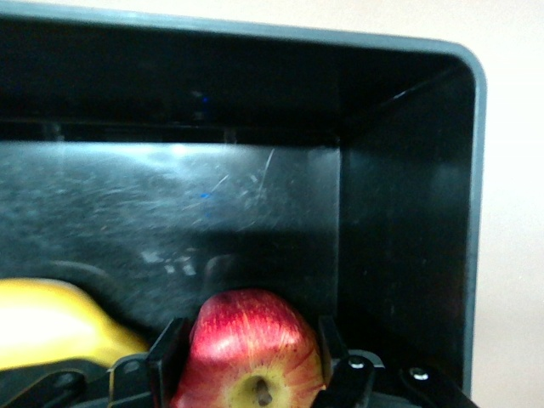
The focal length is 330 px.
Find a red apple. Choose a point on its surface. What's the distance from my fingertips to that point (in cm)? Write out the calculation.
Where the fingertips would meet: at (253, 332), depth ~ 16.4 cm
Red apple: at (253, 357), depth ~ 12.9 cm
Forward = object depth - fingertip depth = 12.9 - 16.4 = -3.5 cm
Right of the fingertips ~ 0.2 cm
Down from the fingertips ~ -0.3 cm
Straight-line distance = sqrt(forward**2 + right**2 + down**2) = sqrt((-3.5)**2 + 0.2**2 + (-0.3)**2) = 3.5 cm
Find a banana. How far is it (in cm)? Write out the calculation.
Pixel: (52, 322)
Edge pixels: (73, 286), (73, 358)
Span in pixels = 358 - 286 = 72 px
True span ~ 3.3 cm
Depth = focal length * true span / span in pixels = 330 * 3.3 / 72 = 15.1 cm
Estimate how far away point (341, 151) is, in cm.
19.6
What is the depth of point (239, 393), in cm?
12.9
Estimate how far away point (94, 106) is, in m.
0.15
